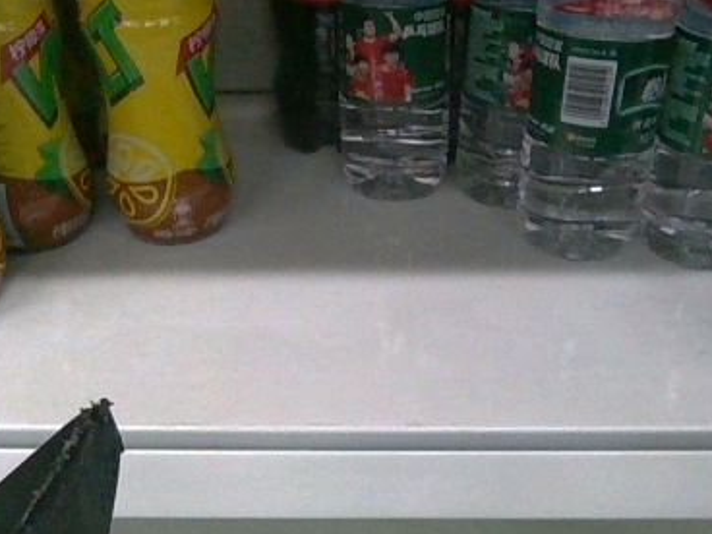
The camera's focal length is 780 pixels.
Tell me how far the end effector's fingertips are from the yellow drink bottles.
about 30.7cm
